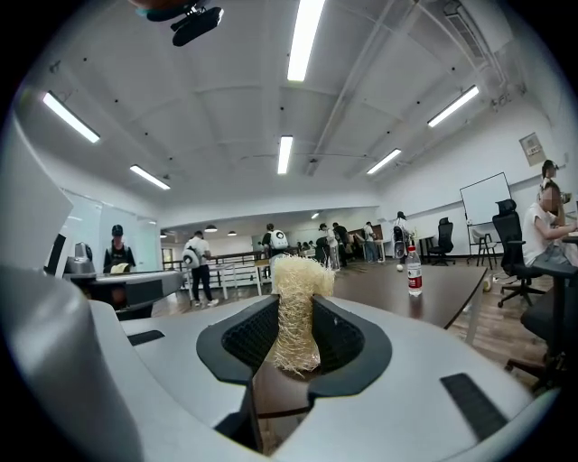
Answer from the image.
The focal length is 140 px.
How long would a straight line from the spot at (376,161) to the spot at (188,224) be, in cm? Around 620.0 cm, point to point.
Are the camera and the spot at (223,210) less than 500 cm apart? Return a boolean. True
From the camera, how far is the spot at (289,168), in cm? About 414.5 cm from the camera.
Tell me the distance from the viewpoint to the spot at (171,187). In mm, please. That's 3539 mm.
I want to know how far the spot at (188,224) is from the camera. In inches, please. It's 143.1 in away.
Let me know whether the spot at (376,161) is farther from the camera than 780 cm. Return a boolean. False
